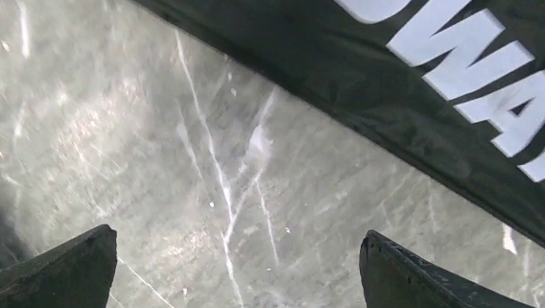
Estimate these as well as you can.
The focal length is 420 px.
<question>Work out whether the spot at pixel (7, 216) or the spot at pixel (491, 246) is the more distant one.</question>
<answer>The spot at pixel (491, 246) is deeper.</answer>
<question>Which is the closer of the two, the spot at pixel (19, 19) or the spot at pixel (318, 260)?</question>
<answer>The spot at pixel (19, 19), I think.</answer>
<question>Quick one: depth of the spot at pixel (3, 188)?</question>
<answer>The spot at pixel (3, 188) sits about 228 mm away.</answer>
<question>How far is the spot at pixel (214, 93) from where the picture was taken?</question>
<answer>Approximately 230 mm.</answer>
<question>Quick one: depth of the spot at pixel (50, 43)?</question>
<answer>Depth: 213 mm.</answer>
